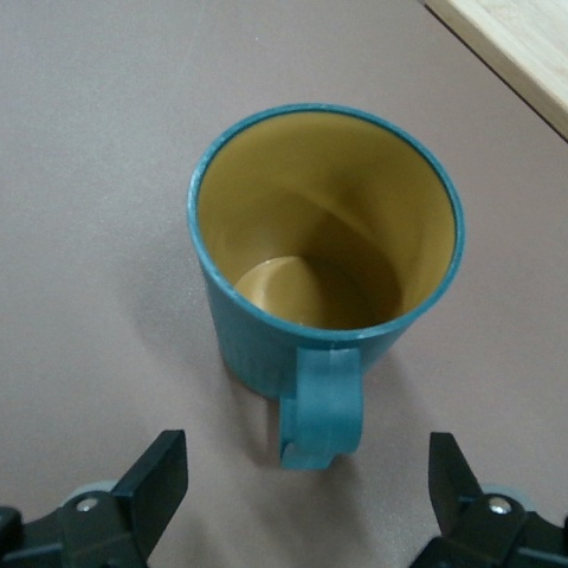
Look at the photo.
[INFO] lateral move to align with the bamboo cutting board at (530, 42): 15.3 cm right.
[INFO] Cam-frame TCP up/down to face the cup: Up.
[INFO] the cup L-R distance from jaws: 0.6 cm right.
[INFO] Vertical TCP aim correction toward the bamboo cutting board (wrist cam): Up.
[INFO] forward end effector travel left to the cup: 4.8 cm.
